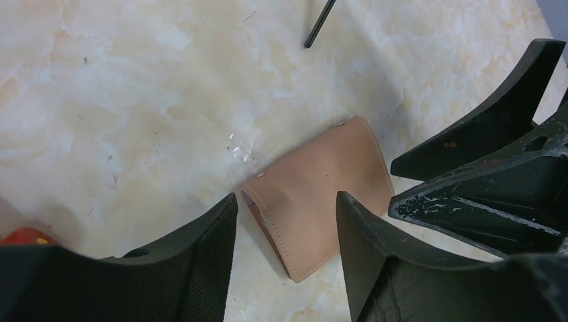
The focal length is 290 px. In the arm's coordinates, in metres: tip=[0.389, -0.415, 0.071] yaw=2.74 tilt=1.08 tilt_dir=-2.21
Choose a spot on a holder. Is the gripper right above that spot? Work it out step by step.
Holder: at (321, 208)
Where the gripper would land: (270, 199)
Offset right in the image ≈ 0.038 m
Offset up in the image ≈ -0.005 m
Image right, in the arm's axes = (cos(yaw), sin(yaw)) = (cos(2.74), sin(2.74)) = (-0.920, 0.391)
Image up, in the arm's axes = (-sin(yaw), cos(yaw)) = (-0.391, -0.920)
Move = offset right × image right + offset up × image up = 0.038 × (-0.920, 0.391) + (-0.005) × (-0.391, -0.920) = (-0.033, 0.019) m
Goal = tip + move = (0.389, -0.415) + (-0.033, 0.019) = (0.356, -0.396) m
Distance to move = √((-0.033)² + 0.019²) = 0.038 m
Lined up (within 0.02 m)? 0.038 ≥ 0.02, so no
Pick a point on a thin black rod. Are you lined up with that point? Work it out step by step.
Thin black rod: at (320, 23)
Where the gripper would land: (270, 199)
Offset right in the image ≈ 0.037 m
Offset up in the image ≈ 0.126 m
Image right, in the arm's axes = (cos(yaw), sin(yaw)) = (cos(2.74), sin(2.74)) = (-0.920, 0.391)
Image up, in the arm's axes = (-sin(yaw), cos(yaw)) = (-0.391, -0.920)
Move = offset right × image right + offset up × image up = 0.037 × (-0.920, 0.391) + 0.126 × (-0.391, -0.920) = (-0.083, -0.101) m
Goal = tip + move = (0.389, -0.415) + (-0.083, -0.101) = (0.306, -0.516) m
Distance to move = √((-0.083)² + (-0.101)²) = 0.131 m
Lined up (within 0.02 m)? 0.131 ≥ 0.02, so no
